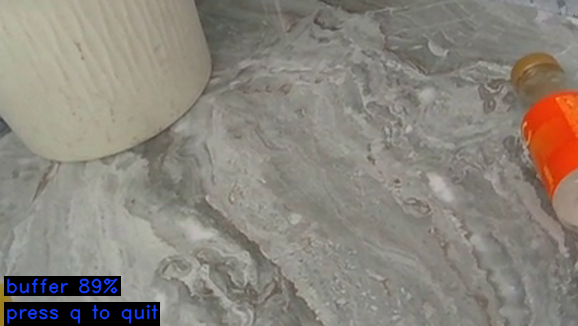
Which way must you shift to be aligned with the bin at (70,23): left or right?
left

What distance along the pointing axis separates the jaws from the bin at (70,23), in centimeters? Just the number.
38.5

